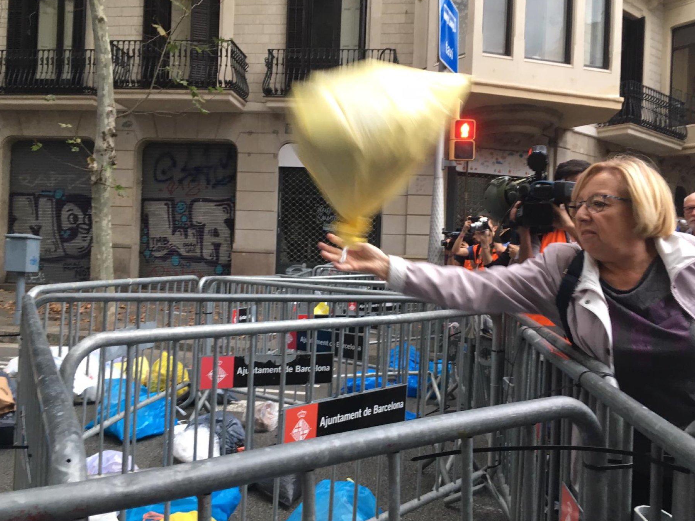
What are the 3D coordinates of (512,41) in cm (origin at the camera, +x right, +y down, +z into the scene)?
(393, -522, 1311)

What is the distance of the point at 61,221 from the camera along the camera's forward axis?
15.0 metres

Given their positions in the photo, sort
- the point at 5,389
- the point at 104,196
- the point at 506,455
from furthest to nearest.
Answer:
1. the point at 104,196
2. the point at 5,389
3. the point at 506,455

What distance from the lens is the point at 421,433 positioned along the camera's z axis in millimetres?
1241

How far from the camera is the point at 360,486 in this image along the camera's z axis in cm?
279

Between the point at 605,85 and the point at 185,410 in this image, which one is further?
the point at 605,85

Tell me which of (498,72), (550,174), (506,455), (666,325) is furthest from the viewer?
(550,174)

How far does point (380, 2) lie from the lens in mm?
13763

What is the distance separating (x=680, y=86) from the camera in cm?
1812

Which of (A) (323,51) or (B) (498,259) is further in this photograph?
(A) (323,51)

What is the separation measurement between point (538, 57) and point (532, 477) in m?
13.6

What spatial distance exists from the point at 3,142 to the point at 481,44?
1275 centimetres

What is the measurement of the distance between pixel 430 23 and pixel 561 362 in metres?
12.8

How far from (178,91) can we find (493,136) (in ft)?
26.1

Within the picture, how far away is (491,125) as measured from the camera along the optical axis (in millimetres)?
13672

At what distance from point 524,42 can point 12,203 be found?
557 inches

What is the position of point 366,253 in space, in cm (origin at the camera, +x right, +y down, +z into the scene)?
(6, -2, 181)

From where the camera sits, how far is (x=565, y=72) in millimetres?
13427

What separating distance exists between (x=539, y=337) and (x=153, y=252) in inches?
541

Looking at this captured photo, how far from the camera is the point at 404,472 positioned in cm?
344

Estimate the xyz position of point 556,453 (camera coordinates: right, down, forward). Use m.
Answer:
(0.73, 0.67, 1.91)

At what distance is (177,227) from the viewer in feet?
47.7
